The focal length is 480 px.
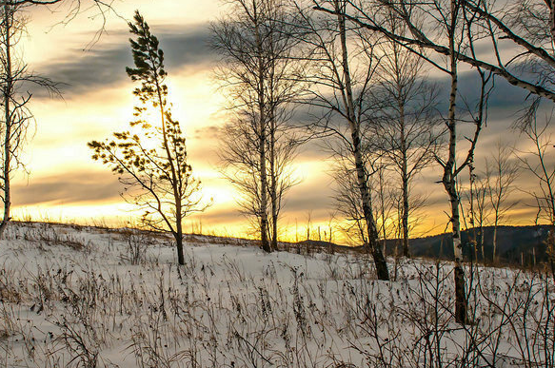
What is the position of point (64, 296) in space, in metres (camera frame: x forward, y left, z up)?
(7.05, 3.37, -1.77)

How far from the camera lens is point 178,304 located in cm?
705

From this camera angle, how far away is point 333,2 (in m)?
7.91

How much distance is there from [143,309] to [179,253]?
25.5ft

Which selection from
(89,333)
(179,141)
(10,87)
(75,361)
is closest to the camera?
(75,361)

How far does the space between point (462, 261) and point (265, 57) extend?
12181 mm

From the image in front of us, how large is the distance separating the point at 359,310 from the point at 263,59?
41.1ft

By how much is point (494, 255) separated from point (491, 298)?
4.08 metres

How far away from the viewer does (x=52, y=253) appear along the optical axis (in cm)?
1304

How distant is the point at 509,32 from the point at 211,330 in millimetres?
4193

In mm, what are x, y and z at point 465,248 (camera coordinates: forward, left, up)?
(6925, -2433, -892)

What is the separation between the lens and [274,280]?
35.1ft

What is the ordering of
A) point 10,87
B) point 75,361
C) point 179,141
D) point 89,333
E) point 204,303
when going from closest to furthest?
point 75,361 < point 89,333 < point 204,303 < point 10,87 < point 179,141

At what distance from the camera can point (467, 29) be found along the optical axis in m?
5.64

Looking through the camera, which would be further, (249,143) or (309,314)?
(249,143)

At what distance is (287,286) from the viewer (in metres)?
9.60

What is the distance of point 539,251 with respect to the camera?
4405 millimetres

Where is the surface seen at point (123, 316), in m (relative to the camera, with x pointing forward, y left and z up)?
(6.26, 2.14, -1.82)

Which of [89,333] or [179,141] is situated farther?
[179,141]

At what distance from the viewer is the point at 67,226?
21395 mm

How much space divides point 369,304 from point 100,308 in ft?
12.5

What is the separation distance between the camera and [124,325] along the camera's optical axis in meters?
5.77

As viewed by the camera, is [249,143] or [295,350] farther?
[249,143]
